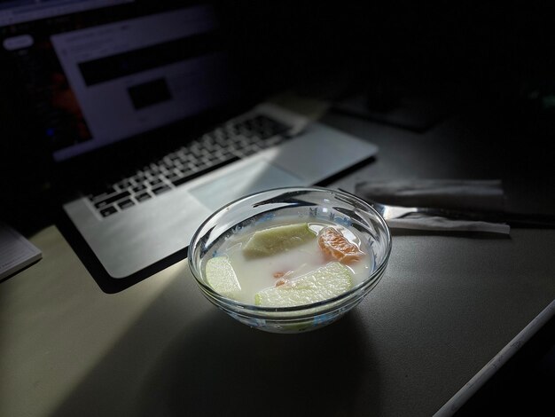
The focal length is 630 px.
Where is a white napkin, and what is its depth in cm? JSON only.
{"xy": [438, 199], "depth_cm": 58.2}
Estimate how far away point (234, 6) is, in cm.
77.4
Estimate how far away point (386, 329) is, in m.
0.477
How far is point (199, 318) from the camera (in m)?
0.502
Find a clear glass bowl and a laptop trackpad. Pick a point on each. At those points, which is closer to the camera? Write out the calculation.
Clear glass bowl: at (305, 212), depth ~ 53.7 cm
Laptop trackpad: at (243, 184), depth ~ 64.8 cm
Depths: 53.7 < 64.8
Closer: clear glass bowl
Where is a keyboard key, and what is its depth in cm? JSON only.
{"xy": [112, 199], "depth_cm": 64.7}
